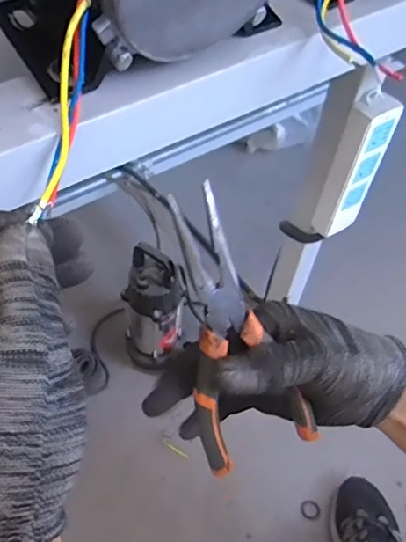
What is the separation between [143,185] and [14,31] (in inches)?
31.06

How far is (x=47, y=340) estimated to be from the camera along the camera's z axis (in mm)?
184

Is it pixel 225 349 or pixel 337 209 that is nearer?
pixel 225 349

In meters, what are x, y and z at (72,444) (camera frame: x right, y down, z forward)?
(-0.050, 0.067, 0.183)

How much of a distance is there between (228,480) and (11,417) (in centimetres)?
76.7

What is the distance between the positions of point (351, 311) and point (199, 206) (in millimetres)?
474

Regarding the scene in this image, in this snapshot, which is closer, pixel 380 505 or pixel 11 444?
pixel 11 444

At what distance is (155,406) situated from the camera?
340 millimetres

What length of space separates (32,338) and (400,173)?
114.4cm

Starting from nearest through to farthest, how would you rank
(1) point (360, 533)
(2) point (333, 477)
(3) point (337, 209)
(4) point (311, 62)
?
(4) point (311, 62) → (3) point (337, 209) → (1) point (360, 533) → (2) point (333, 477)

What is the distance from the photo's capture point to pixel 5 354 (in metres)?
0.18

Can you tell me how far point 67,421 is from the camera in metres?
0.18

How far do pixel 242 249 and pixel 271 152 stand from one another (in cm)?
26.9

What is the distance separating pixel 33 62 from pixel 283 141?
46.48 inches

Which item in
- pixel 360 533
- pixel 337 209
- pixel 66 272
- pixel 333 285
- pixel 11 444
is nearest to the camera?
pixel 11 444

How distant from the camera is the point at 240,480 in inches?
34.03

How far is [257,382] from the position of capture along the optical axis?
299 mm

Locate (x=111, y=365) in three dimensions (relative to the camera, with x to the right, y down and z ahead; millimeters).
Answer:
(-192, 198, 1020)

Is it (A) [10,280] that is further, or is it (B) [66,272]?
(B) [66,272]

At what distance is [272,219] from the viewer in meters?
1.46

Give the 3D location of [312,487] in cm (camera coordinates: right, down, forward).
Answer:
(19.5, 38.8, 88.4)

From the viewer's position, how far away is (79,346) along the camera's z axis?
0.99 meters

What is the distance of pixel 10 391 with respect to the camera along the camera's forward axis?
0.17m
